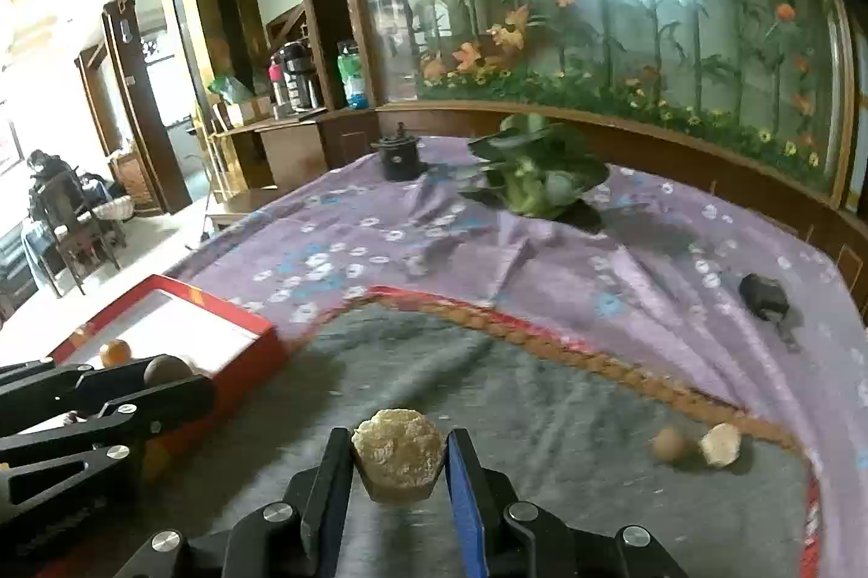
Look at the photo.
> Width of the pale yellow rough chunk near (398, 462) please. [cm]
2.7 centimetres
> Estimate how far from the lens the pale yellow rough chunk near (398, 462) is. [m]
0.110 metres
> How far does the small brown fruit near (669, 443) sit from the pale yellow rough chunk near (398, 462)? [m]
0.155 metres
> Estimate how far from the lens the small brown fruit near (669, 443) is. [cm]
15.8 centimetres
